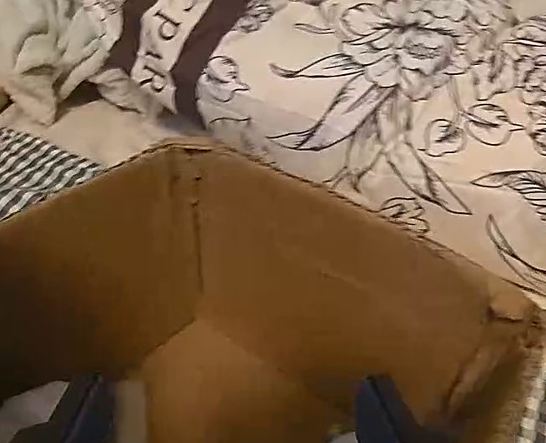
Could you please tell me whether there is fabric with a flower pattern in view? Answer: Yes, there is fabric with a flower pattern in view.
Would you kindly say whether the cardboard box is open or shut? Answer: Open at the top
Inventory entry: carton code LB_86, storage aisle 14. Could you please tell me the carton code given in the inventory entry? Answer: The carton code is LB_86.
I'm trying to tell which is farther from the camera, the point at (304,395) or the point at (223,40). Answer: the point at (223,40)
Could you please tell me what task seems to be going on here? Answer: The gripper seems to be reaching into a container, perhaps to put something in or take something out.
